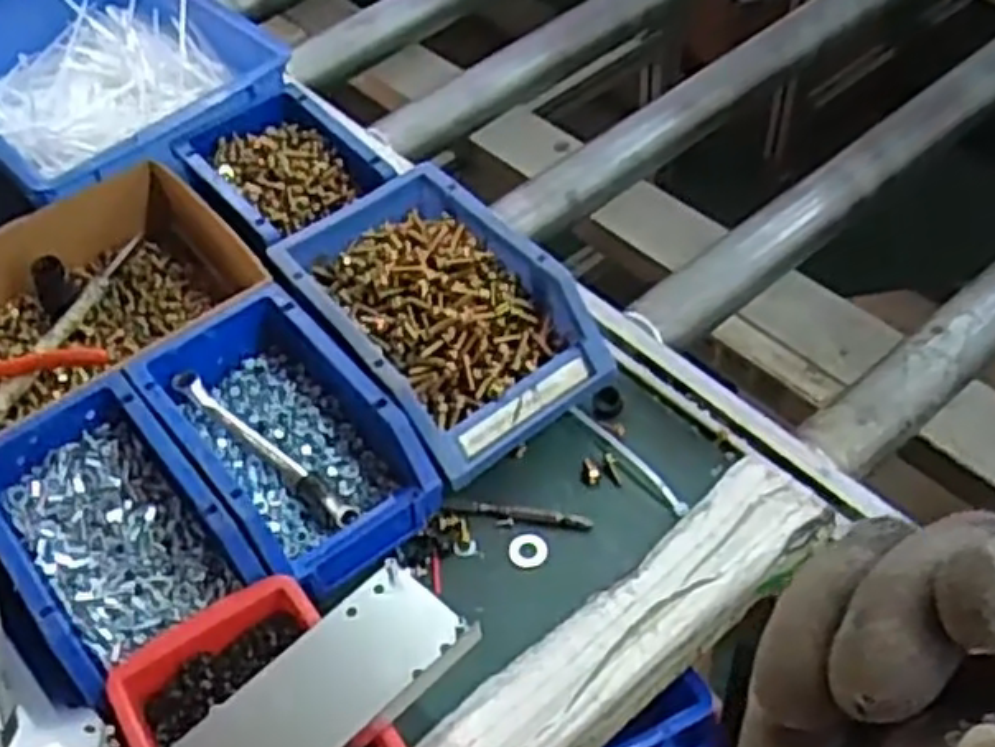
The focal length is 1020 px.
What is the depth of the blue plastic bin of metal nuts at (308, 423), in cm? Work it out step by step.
Edges: (209, 317), (385, 558)
Real size: about 16.4 cm
Size in pixels = sqrt((385 - 209)^2 + (558 - 317)^2) = 298 px
Distance = focal length * real size / size in pixels = 1020 * 16.4 / 298 = 56.1 cm
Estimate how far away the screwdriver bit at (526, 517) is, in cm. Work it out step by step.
Edges: (444, 504), (593, 524)
Real size: about 8.3 cm
Size in pixels = sqrt((593 - 444)^2 + (524 - 504)^2) = 150 px
Distance = focal length * real size / size in pixels = 1020 * 8.3 / 150 = 56.4 cm
